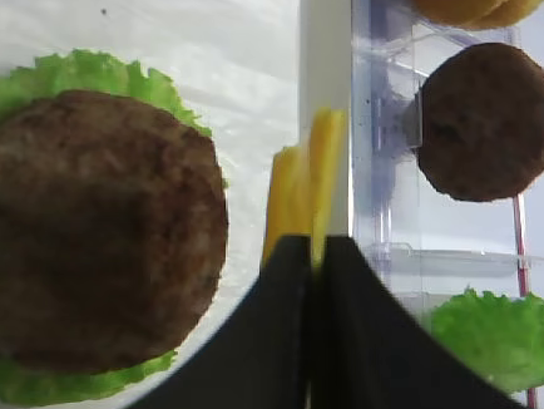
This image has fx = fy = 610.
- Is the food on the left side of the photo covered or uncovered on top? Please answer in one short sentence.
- The food on the left side is uncovered on top.
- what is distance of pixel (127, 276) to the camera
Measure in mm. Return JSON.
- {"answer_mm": 199}
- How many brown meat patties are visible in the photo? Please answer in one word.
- Two
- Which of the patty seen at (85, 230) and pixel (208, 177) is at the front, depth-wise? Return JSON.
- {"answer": "patty seen at (85, 230)"}
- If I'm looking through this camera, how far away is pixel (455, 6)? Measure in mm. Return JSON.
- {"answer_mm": 335}
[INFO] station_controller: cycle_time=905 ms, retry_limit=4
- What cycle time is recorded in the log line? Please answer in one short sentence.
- The recorded cycle time is 905 ms.
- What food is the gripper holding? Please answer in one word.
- Cheese
